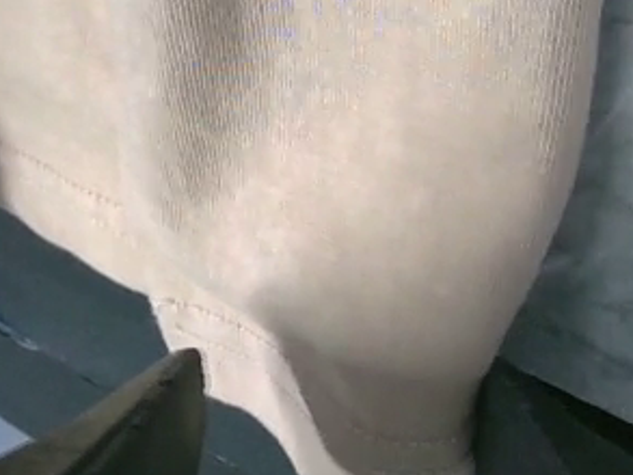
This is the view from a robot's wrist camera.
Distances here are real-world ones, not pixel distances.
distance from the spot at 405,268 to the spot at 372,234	7 millimeters.
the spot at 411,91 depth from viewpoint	113 millimeters.
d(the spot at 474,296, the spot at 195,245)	53 millimeters.
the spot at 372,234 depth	126 millimeters.
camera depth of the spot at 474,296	122 millimeters.
